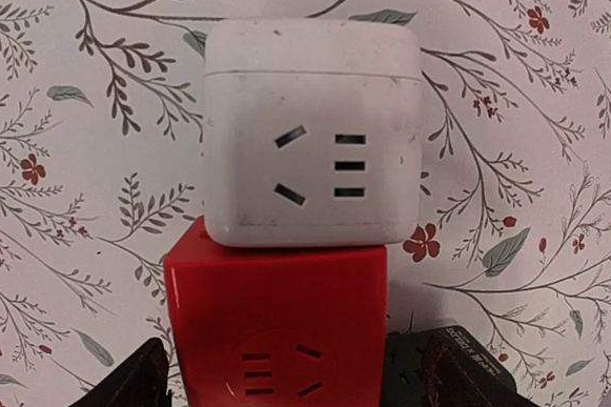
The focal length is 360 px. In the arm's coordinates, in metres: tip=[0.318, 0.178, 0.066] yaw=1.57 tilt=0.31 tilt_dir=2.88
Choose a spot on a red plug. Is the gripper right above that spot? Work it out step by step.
Red plug: pixel (279, 329)
Spot straight below the gripper: (294, 358)
Error right in the picture ~ -0.004 m
Error up in the picture ~ 0.014 m
Picture right, in the arm's axes = (cos(yaw), sin(yaw)) = (cos(1.57), sin(1.57)) = (0.001, 1.000)
Picture up, in the arm's axes = (-sin(yaw), cos(yaw)) = (-1.000, 0.001)
Move = error right * picture right + error up * picture up = -0.004 * (0.001, 1.000) + 0.014 * (-1.000, 0.001) = (-0.014, -0.004) m
Goal = tip + move = (0.318, 0.178) + (-0.014, -0.004) = (0.304, 0.174) m
Length of the move = sqrt((-0.014)**2 + (-0.004)**2) = 0.015 m
Lined up (within 0.02 m)? 0.015 < 0.02, so yes
